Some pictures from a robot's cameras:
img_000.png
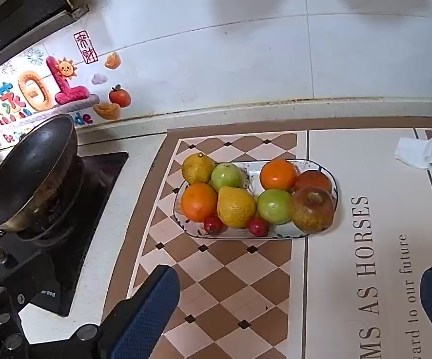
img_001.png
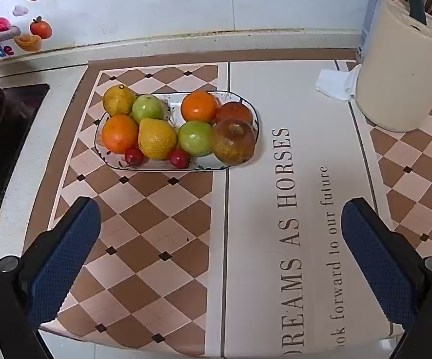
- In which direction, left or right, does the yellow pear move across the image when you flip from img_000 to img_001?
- Left.
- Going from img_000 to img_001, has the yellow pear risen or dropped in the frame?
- Risen.
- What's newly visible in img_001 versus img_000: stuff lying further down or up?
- Down.
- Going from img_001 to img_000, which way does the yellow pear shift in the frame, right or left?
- Right.
